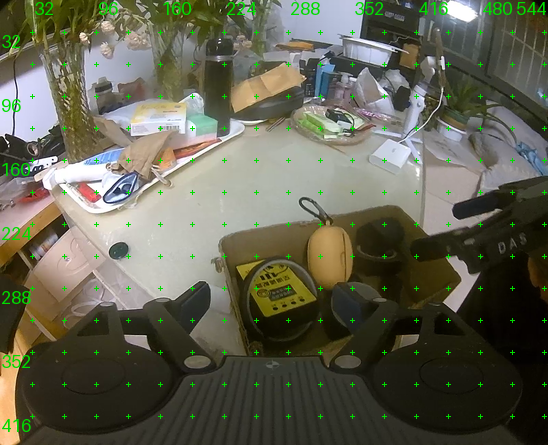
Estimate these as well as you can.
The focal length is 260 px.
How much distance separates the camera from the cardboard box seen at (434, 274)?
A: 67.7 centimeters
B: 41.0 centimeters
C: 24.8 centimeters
C
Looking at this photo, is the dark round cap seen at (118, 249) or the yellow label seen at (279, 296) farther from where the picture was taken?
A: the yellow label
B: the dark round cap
B
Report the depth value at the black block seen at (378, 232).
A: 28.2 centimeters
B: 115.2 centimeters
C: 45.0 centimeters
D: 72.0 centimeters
A
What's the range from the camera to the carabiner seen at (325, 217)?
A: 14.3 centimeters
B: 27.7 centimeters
B
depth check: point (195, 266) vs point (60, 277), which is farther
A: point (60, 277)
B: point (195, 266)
A
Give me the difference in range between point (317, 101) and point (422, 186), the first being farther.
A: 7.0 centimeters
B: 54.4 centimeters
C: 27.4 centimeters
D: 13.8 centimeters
C
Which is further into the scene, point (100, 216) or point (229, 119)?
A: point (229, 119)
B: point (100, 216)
A
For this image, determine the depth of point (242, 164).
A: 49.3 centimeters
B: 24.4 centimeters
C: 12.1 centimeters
A
